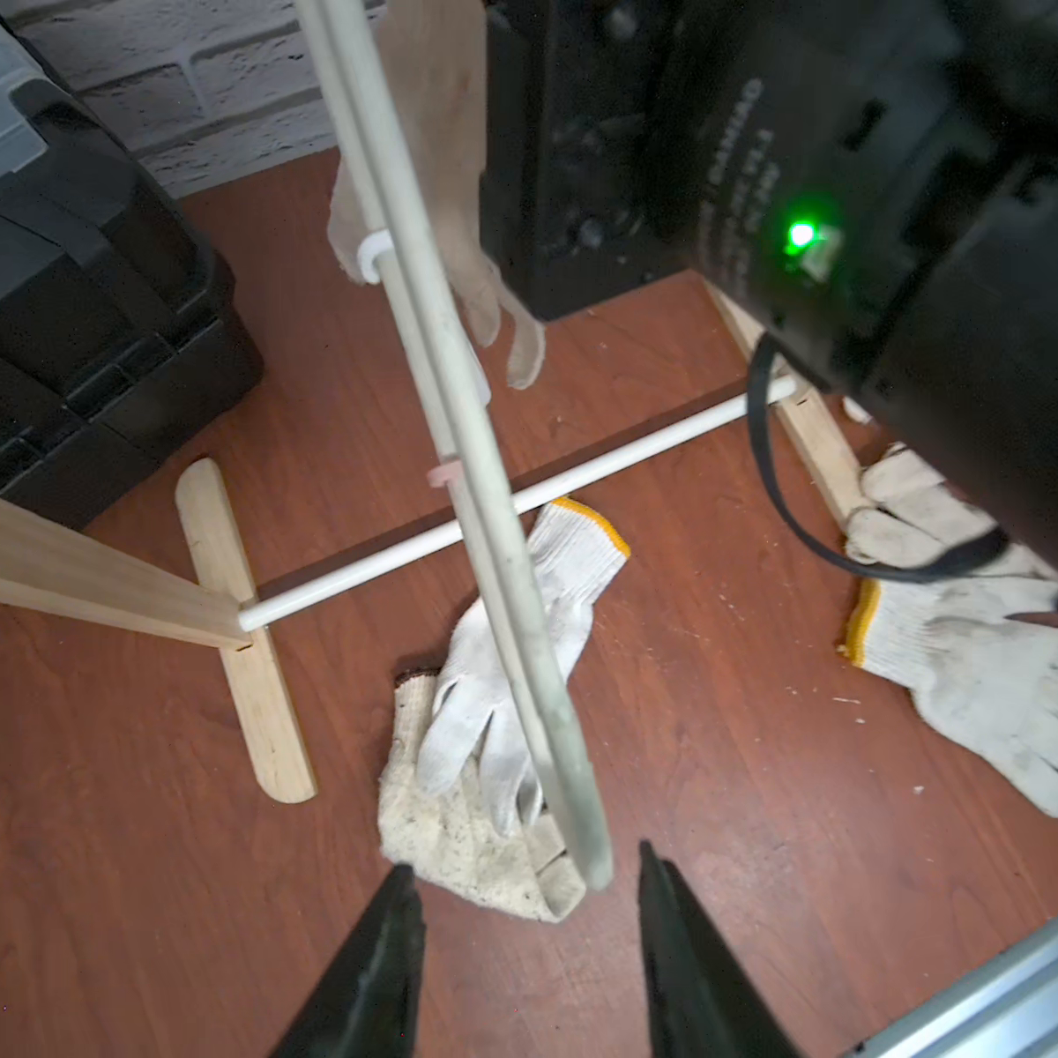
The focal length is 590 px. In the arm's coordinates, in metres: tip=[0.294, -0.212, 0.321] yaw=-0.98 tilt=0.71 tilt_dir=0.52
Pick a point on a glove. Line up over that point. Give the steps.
Glove: at (576, 545)
Going straight down, the gripper lands at: (509, 748)
Gap right in the image ≈ 0.045 m
Gap up in the image ≈ 0.125 m
Image right, in the arm's axes = (cos(yaw), sin(yaw)) = (cos(-0.98), sin(-0.98)) = (0.557, -0.830)
Image up, in the arm's axes = (-sin(yaw), cos(yaw)) = (0.830, 0.557)
Move = gap right · image right + gap up · image up = 0.045 · (0.557, -0.830) + 0.125 · (0.830, 0.557) = (0.129, 0.032) m
New position = tip + move = (0.294, -0.212) + (0.129, 0.032) = (0.423, -0.180) m
Length of the move = √(0.129² + 0.032²) = 0.133 m
Lined up to begin with (within 0.02 m)? 0.133 ≥ 0.02, so no
